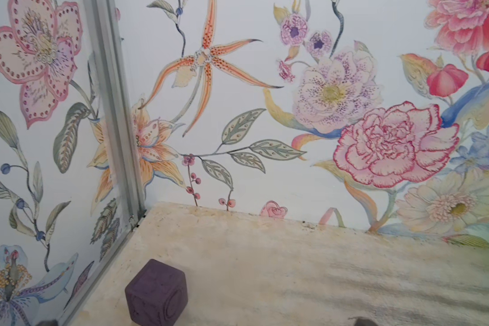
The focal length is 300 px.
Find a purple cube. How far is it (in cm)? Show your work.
Position in the image: (155, 291)
Edge pixels: (131, 280), (181, 311)
Size in pixels = √((181 - 131)² + (311 - 280)²) = 59 px
Real size ≈ 7.4 cm
Depth = focal length · real size / size in pixels = 300 · 7.4 / 59 = 37.6 cm
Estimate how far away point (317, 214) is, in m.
0.531
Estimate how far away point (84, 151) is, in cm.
47.9
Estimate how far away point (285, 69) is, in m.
0.445
